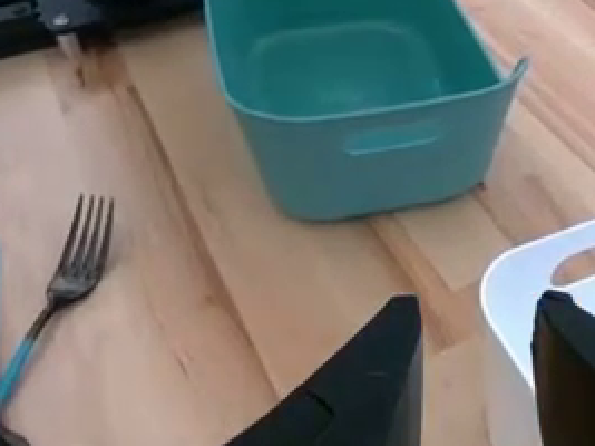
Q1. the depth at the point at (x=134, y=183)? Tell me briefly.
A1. Roughly 412 millimeters from the viewpoint.

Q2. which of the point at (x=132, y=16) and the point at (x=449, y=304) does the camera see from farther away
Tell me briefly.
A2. The point at (x=132, y=16).

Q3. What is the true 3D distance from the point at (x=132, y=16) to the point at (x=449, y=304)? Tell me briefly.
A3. I'd say 306 millimeters.

